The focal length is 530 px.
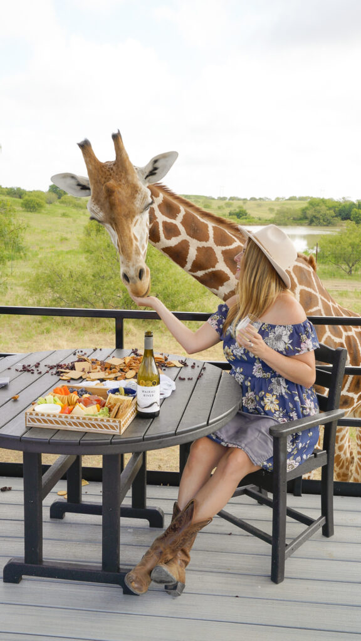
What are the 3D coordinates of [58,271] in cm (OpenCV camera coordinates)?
(-337, -136, 1467)

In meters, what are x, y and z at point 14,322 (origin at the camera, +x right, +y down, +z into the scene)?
(-4.78, 0.05, 15.27)

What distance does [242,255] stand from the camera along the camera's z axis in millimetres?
1914

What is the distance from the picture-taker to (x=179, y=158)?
16.0 meters

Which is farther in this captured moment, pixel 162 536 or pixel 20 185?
pixel 20 185

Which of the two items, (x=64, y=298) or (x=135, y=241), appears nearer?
(x=135, y=241)

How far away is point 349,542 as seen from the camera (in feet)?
6.54

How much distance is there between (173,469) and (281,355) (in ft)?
40.0

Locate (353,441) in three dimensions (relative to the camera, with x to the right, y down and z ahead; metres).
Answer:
(3.97, 2.78, 12.16)

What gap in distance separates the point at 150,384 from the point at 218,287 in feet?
7.38

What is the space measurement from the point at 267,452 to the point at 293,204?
15.0 m

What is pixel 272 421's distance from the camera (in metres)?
1.80

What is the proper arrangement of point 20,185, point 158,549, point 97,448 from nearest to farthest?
point 97,448
point 158,549
point 20,185

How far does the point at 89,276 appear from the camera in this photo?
46.9 feet

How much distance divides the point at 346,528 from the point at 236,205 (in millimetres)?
14376

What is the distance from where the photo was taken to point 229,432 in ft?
5.89

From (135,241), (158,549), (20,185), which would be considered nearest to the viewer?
(158,549)

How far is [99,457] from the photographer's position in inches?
579

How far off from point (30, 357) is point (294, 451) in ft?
3.69

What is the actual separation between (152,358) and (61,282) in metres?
13.5

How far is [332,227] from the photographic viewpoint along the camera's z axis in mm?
15875

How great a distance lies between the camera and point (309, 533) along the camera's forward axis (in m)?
1.87

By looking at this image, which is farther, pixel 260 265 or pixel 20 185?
pixel 20 185
